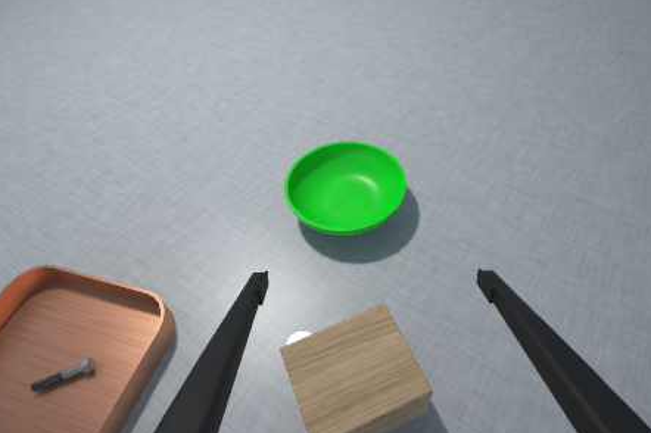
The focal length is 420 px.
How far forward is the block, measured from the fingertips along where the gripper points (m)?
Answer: 0.020 metres.
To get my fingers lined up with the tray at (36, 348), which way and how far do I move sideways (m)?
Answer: Left 0.234 metres.
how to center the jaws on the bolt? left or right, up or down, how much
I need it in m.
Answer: Left 0.200 metres, down 0.108 metres.
